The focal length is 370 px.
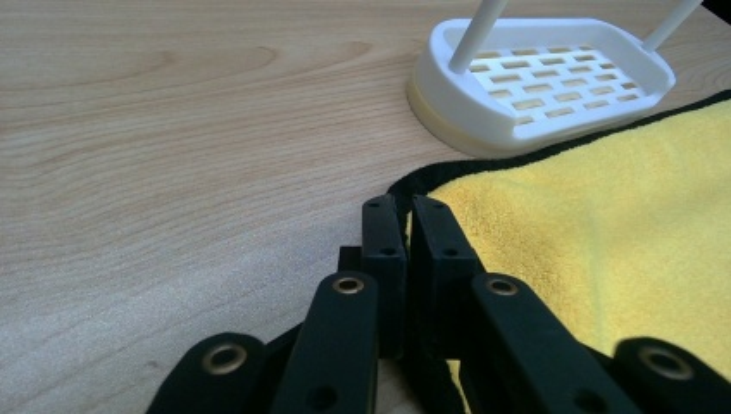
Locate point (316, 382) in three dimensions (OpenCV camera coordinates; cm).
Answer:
(-0.6, 2.3, 4.9)

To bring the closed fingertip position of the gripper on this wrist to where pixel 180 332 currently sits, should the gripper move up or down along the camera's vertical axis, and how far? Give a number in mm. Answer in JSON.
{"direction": "down", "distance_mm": 25}

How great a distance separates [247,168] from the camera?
12.8cm

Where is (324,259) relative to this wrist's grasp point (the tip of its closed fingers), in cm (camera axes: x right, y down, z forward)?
(-2.3, 1.0, 0.4)

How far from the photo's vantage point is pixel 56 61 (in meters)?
0.131

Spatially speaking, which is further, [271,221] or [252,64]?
[252,64]

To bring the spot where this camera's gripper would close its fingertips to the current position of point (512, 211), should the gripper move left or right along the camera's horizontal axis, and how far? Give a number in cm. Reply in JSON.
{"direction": "right", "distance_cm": 3.9}

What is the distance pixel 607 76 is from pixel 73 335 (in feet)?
0.893

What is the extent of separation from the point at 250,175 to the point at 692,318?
0.522 ft

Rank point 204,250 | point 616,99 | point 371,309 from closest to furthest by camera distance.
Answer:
point 371,309
point 204,250
point 616,99

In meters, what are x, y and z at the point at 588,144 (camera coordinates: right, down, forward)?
(0.110, -0.031, 0.182)

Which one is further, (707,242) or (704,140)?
(704,140)

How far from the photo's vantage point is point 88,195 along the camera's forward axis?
0.107 meters

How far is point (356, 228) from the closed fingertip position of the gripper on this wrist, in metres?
0.019

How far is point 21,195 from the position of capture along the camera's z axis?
0.335ft

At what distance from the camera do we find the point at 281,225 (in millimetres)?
119

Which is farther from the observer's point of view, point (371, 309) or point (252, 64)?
point (252, 64)

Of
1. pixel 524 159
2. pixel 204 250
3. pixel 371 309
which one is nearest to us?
pixel 371 309

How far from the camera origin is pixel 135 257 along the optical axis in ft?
0.332

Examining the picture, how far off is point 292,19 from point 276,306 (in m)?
0.146

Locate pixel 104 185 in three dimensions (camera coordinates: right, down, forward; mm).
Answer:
(-77, -6, 110)

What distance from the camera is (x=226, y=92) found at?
0.477 feet

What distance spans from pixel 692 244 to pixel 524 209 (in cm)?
9.9

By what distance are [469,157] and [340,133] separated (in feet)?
0.191

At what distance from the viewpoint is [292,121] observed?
0.479 feet

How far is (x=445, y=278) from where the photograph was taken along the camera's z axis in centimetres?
7.6
